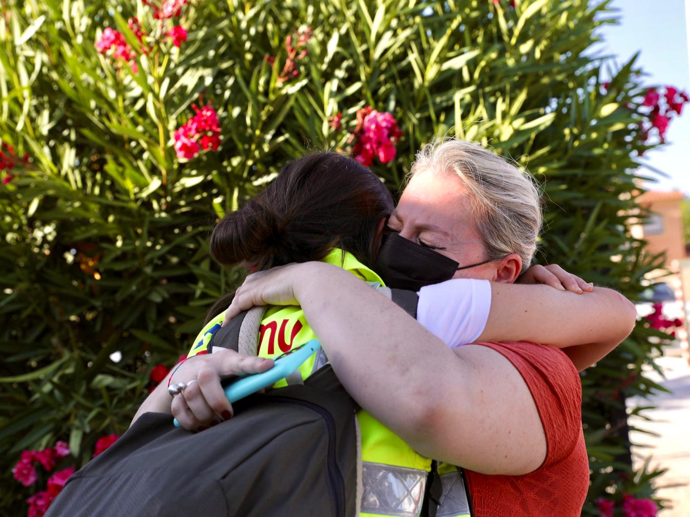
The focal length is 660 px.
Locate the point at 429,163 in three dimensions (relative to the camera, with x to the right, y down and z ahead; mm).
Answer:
(194, -216, 1514)

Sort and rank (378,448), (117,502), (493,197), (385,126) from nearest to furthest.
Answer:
(117,502) < (378,448) < (493,197) < (385,126)

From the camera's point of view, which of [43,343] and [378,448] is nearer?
[378,448]

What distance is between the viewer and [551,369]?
1.12 metres

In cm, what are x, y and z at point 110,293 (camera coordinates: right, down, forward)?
(-112, 17, 318)

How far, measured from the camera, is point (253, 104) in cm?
295

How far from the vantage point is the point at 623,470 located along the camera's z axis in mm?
3485

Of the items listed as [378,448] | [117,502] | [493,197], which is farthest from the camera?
[493,197]

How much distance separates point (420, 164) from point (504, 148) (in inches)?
56.4

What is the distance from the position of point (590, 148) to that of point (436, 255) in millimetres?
2139

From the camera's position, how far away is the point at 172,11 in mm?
2845

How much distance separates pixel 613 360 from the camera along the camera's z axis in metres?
3.34

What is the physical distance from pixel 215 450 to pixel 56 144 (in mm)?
2853

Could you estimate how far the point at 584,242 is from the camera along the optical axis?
10.4 feet

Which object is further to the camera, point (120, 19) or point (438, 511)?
point (120, 19)

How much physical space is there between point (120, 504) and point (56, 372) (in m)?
2.50

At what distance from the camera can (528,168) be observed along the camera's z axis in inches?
119

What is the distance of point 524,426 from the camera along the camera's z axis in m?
1.01

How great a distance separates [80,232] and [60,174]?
0.32 metres

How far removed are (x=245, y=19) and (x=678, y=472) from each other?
6072 mm

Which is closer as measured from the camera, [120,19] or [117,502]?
[117,502]

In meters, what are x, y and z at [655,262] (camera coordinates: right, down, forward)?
(1.77, 0.02, 3.80)

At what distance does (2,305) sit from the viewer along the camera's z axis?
308 cm
